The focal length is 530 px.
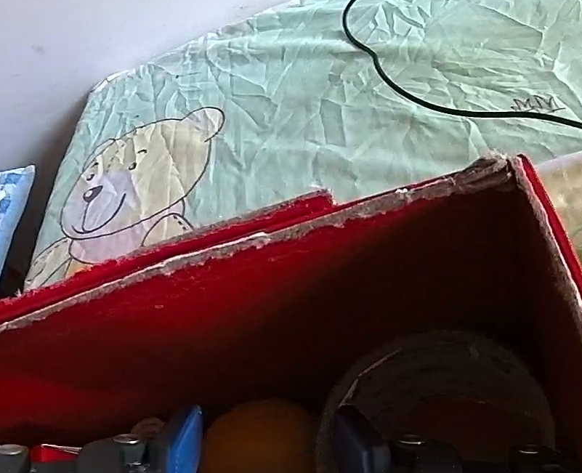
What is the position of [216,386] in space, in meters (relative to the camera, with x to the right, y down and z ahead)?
(-0.029, 0.058, 0.206)

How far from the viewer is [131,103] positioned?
50.1cm

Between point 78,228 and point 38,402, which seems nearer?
point 38,402

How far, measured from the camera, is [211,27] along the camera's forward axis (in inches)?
20.87

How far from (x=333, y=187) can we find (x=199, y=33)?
0.982 ft

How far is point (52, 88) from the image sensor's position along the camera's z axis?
1.843ft

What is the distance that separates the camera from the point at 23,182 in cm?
54.6

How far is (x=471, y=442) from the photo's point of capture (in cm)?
19.9

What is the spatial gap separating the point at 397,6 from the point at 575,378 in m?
0.40

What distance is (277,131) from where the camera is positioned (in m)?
0.39

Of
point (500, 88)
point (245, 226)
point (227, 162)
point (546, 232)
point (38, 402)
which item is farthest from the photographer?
point (227, 162)

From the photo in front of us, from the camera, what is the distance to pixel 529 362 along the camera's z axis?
16.8 centimetres

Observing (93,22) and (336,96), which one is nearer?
(336,96)

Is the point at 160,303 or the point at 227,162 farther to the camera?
the point at 227,162

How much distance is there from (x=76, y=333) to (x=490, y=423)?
0.16 metres

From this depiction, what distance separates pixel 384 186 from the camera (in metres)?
0.32

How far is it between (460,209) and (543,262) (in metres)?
0.03

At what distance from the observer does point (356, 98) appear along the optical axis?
37.7 cm

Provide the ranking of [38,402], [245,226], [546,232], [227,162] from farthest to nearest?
1. [227,162]
2. [38,402]
3. [245,226]
4. [546,232]

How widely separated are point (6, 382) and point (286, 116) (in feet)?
0.89

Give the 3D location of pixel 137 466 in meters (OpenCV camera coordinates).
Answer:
(-0.027, 0.040, 0.086)

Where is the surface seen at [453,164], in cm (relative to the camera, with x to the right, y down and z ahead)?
(9.5, -4.3, 30.6)

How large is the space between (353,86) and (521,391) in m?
0.28
